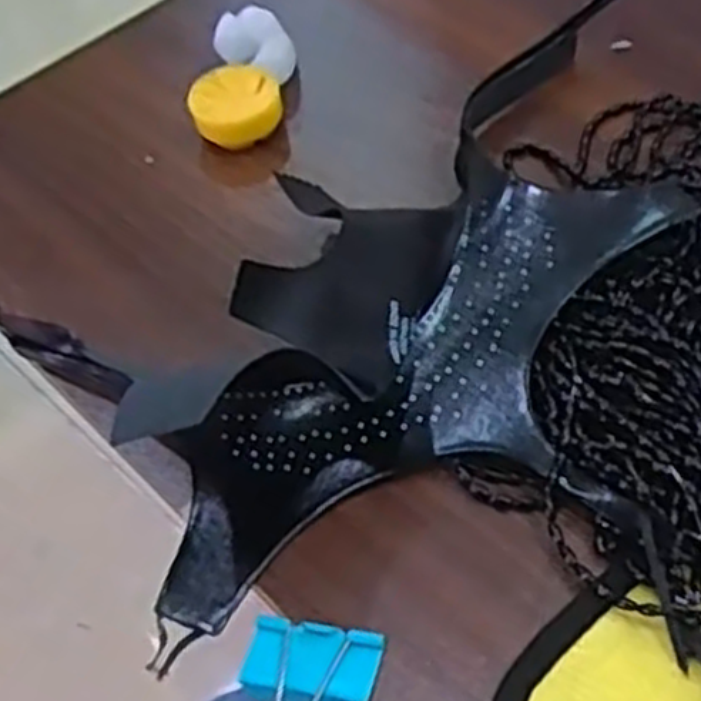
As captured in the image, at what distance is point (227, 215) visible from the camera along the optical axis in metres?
0.450

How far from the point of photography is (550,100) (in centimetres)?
45.8

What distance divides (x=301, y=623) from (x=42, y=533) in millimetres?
762

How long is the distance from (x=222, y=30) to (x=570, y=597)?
300mm

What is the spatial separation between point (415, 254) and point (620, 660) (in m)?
0.154

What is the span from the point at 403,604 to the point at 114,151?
246 millimetres

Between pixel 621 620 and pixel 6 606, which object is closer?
pixel 621 620

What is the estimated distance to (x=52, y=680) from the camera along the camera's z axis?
94.1cm

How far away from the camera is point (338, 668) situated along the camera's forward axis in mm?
309

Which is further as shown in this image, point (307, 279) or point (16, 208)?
point (16, 208)

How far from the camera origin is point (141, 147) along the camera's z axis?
46.8cm

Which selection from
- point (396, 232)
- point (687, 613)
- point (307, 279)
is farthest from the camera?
point (396, 232)

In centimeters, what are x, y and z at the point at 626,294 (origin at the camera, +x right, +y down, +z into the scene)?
(9.8, -2.0, 36.8)

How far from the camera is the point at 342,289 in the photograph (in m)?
0.337

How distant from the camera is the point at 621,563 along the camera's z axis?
0.312m

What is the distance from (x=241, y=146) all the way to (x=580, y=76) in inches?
5.95

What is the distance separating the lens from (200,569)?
34.1 centimetres

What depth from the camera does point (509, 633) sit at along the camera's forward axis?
308mm

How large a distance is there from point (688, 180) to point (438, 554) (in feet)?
0.579

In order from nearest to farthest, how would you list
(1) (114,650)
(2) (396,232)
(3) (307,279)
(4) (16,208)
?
(3) (307,279), (2) (396,232), (4) (16,208), (1) (114,650)

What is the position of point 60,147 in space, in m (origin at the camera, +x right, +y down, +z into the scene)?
(-0.122, -0.085, 0.472)

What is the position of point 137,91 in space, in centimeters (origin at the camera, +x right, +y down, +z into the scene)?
(-9.2, -11.3, 48.7)

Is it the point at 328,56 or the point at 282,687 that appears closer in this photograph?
the point at 282,687
